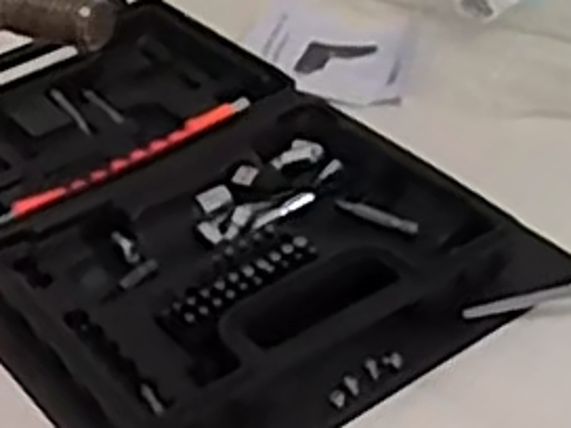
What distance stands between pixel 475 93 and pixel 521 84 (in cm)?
2.7

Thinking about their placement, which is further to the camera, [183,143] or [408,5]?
[408,5]

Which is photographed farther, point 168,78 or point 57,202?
point 168,78

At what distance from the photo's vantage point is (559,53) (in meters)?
0.755

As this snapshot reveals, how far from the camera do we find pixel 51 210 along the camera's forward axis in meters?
0.603

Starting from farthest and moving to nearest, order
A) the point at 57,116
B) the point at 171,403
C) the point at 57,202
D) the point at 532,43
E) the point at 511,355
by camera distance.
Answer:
the point at 532,43 → the point at 57,116 → the point at 57,202 → the point at 511,355 → the point at 171,403

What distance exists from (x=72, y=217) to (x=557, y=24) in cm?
33.6

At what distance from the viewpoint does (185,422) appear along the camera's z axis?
0.483 metres

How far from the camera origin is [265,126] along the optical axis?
648 millimetres

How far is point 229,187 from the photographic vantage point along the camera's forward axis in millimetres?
618

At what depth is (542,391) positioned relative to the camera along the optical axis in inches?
21.16

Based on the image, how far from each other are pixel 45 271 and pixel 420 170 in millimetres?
194

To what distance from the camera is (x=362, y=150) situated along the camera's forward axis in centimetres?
63.6

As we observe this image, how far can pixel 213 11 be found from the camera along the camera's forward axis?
906 mm

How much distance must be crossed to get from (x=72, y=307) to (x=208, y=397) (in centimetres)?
10.9

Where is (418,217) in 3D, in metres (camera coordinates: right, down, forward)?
(0.065, 0.002, 0.588)

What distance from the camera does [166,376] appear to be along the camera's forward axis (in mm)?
510

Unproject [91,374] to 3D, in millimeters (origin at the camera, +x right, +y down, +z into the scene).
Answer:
(-82, 68, 503)

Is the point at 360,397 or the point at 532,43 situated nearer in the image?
the point at 360,397

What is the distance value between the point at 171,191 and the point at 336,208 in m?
0.086

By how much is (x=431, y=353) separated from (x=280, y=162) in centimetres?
14.8

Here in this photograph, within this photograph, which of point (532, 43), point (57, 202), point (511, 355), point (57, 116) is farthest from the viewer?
point (532, 43)

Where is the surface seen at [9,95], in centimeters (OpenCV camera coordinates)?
(-16.1, -6.9, 69.2)
